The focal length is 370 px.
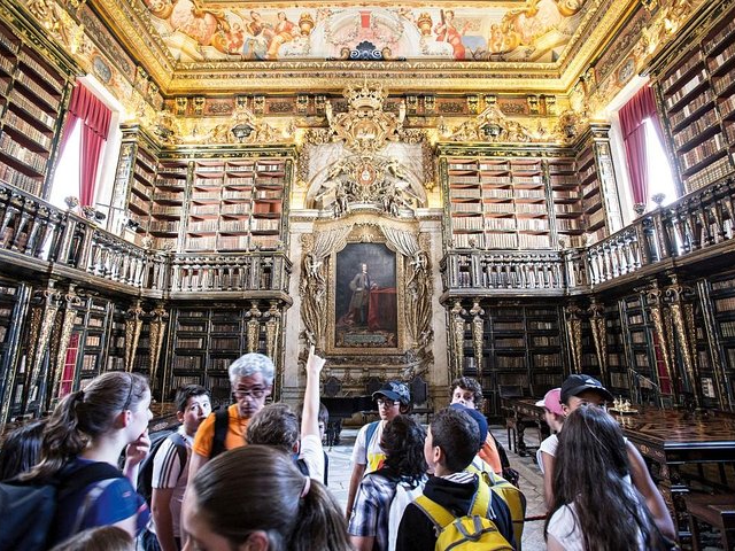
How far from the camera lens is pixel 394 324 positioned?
860 centimetres

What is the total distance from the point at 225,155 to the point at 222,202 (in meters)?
1.24

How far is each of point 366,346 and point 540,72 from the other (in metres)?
8.50

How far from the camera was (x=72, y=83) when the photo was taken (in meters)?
7.05

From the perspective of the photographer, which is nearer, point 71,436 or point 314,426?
point 71,436

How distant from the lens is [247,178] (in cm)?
946

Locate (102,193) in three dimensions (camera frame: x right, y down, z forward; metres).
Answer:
(-5.75, -1.78, 8.19)

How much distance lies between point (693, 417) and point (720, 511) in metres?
2.49

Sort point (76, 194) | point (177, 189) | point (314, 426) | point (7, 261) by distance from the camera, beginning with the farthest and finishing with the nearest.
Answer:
point (177, 189) > point (76, 194) > point (7, 261) > point (314, 426)

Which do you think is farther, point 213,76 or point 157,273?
point 213,76

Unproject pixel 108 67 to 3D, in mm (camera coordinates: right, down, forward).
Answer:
(-5621, -4526, 8184)

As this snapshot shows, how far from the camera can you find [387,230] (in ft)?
30.0

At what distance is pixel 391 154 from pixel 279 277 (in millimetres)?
4512

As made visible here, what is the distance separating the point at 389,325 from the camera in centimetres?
860

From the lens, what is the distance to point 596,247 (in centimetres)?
735

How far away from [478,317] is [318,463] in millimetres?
6907

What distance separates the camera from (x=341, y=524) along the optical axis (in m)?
0.81

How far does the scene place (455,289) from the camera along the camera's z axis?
25.7ft

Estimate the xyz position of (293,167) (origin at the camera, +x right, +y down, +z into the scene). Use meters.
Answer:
(-1.89, -2.77, 9.57)

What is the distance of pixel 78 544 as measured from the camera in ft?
2.04

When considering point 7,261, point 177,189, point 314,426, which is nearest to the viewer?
point 314,426

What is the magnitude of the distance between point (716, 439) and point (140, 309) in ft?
28.5

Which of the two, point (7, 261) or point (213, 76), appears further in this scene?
point (213, 76)
